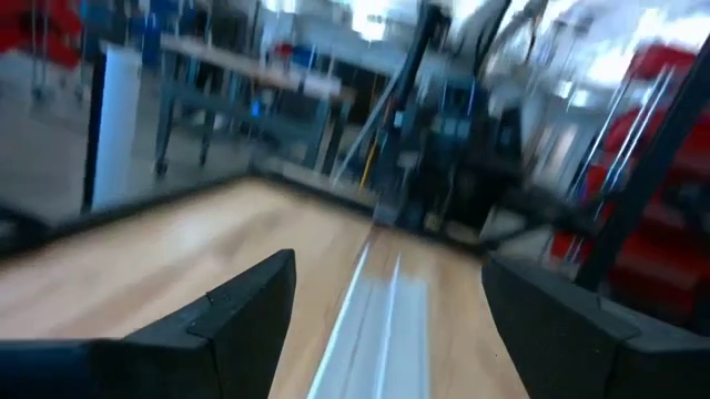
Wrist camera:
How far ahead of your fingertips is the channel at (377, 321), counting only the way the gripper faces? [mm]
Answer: Approx. 236 mm
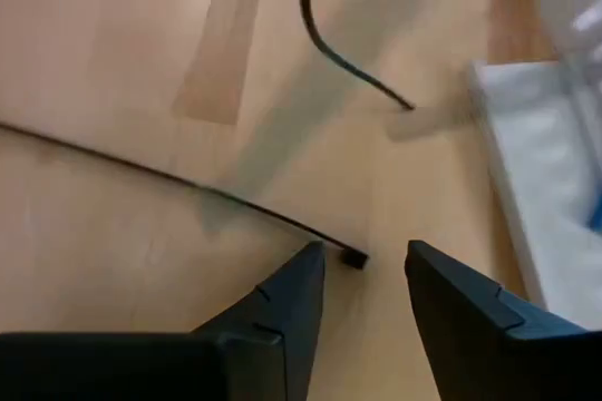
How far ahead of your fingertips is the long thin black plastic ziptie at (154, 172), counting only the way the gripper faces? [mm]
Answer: Approx. 8 mm
